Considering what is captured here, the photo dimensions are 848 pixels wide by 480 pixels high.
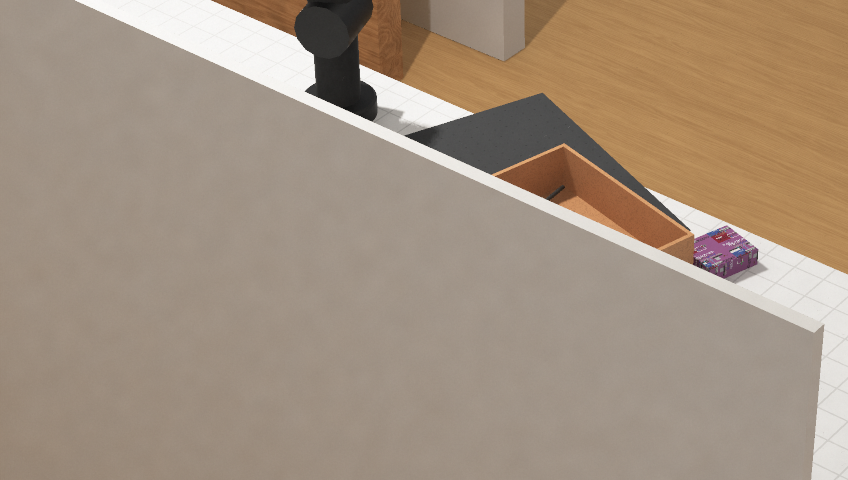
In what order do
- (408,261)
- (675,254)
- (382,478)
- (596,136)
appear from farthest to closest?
(596,136)
(675,254)
(382,478)
(408,261)

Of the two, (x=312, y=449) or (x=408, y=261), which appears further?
(x=312, y=449)

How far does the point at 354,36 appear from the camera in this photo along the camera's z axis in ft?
12.102

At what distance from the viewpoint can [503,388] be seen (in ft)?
9.550

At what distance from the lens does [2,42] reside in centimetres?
329.7

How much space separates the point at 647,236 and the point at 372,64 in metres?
1.975

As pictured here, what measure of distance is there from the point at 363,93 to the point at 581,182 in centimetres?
42.6

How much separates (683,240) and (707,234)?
9.8 cm

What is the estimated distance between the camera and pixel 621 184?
349.8 centimetres

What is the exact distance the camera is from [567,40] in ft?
18.239

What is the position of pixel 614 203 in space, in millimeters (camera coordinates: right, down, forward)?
(282, -54, 3524)

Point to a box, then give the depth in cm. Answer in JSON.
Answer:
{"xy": [724, 252], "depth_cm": 343.1}

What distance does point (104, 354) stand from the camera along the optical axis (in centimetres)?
351.3

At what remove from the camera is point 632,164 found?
5131 mm

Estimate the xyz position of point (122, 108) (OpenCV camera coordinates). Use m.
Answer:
(-0.403, -0.176, 3.176)

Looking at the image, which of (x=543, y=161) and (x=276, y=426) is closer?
(x=276, y=426)

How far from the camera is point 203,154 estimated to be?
10.175 ft

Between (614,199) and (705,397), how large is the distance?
0.881m
